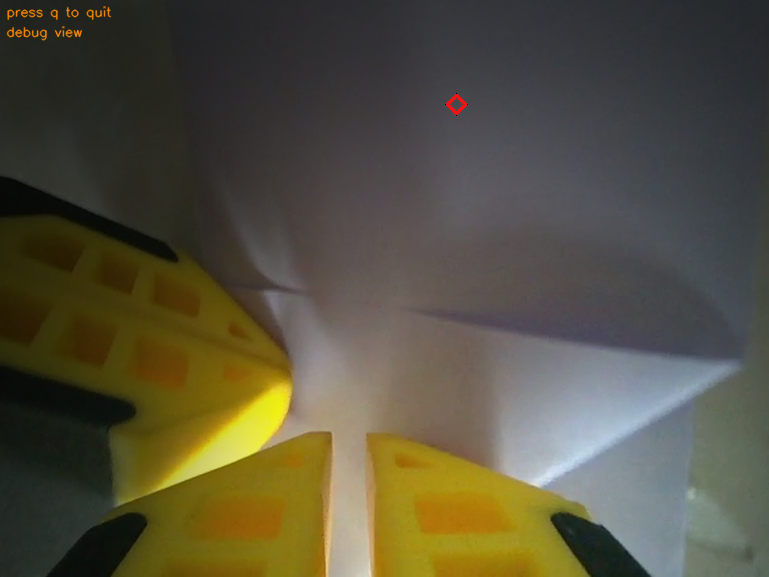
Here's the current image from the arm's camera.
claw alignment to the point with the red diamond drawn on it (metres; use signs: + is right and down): [+0.02, -0.06]
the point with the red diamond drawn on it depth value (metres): 0.08
